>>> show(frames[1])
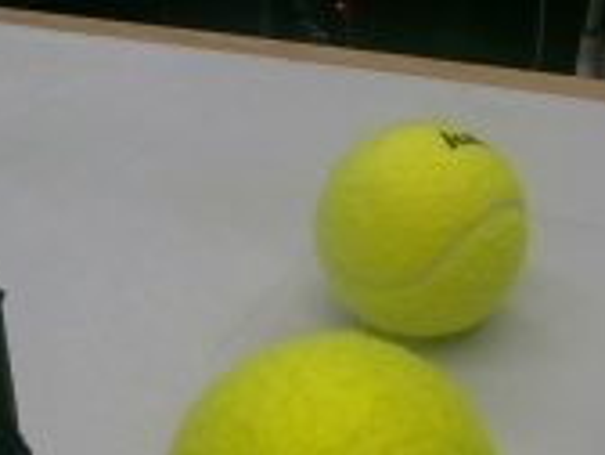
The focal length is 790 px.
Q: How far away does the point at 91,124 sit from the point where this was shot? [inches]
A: ~16.8 inches
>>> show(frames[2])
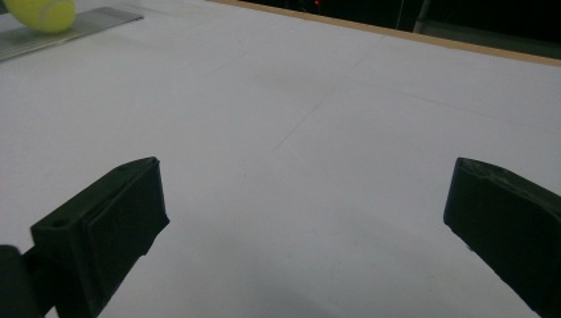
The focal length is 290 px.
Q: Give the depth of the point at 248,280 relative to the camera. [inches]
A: ~5.3 inches
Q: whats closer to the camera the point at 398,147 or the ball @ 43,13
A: The point at 398,147
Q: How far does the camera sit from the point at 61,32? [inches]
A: ~14.3 inches
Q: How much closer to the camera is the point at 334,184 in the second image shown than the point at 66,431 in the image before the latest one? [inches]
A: 1.6 inches
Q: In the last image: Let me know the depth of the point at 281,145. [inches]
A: ~8.2 inches
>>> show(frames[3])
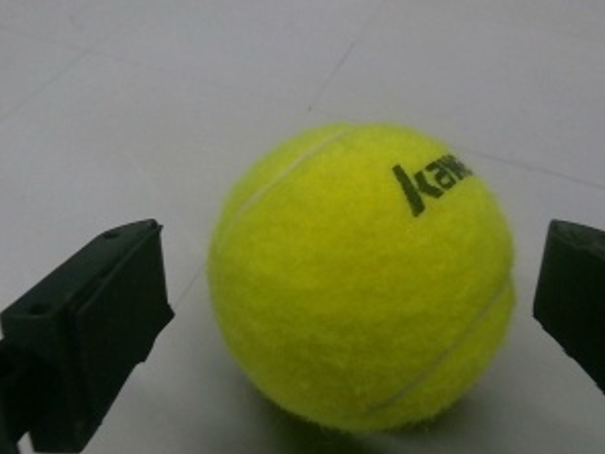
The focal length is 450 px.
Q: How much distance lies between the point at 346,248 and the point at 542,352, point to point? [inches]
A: ~3.4 inches
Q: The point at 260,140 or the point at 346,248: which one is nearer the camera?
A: The point at 346,248
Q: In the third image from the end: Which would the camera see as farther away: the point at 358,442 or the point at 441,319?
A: The point at 441,319
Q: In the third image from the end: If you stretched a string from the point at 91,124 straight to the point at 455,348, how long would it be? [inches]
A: ~10.2 inches
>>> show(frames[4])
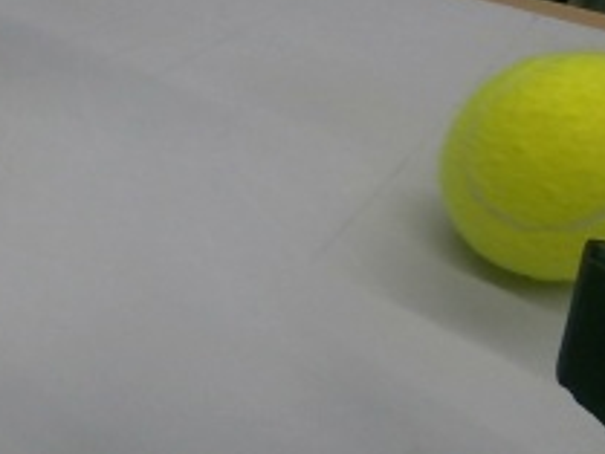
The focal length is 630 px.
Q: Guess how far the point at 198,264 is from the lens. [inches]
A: ~7.6 inches
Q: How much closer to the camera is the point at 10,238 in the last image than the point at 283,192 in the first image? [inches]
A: 6.3 inches
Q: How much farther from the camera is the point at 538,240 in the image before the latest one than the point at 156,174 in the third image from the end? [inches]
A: 2.5 inches
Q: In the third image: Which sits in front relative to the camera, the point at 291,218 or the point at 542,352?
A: The point at 291,218
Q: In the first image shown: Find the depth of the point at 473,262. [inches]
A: ~8.6 inches
